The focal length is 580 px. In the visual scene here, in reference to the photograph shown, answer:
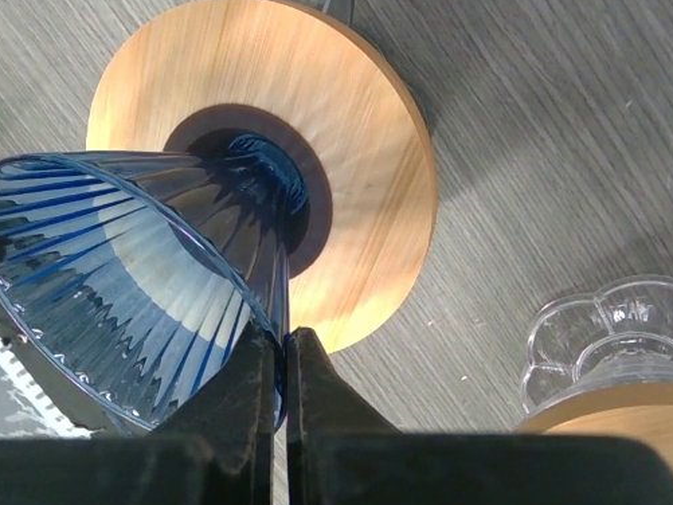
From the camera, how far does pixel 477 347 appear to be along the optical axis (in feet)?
0.947

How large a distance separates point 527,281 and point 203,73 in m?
0.172

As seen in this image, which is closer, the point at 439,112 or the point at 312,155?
the point at 312,155

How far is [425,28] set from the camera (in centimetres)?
23.7

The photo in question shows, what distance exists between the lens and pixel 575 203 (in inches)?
9.74

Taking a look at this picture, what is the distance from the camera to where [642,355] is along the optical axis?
0.251m

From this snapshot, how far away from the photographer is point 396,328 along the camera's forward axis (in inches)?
11.75

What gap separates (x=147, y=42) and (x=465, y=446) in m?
0.167

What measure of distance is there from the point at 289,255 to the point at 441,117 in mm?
106

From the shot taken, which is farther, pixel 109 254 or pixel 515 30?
pixel 515 30

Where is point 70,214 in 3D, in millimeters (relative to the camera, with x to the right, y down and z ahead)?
(-70, -10, 149)

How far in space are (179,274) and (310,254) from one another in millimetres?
41

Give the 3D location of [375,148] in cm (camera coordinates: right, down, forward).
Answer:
(1.1, -2.9, 16.4)

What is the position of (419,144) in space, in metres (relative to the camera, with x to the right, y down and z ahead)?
(0.022, -0.029, 0.160)

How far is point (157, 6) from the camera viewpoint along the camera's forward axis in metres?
0.266

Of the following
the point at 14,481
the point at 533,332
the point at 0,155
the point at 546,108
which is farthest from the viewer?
the point at 0,155

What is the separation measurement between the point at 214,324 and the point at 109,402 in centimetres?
3.5

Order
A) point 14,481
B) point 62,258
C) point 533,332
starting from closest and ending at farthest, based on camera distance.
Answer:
point 14,481 → point 62,258 → point 533,332

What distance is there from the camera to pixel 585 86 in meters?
0.229

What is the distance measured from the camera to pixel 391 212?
0.559 ft

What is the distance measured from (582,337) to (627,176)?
7.3cm

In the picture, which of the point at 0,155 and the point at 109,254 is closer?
the point at 109,254

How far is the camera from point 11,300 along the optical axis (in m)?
0.146
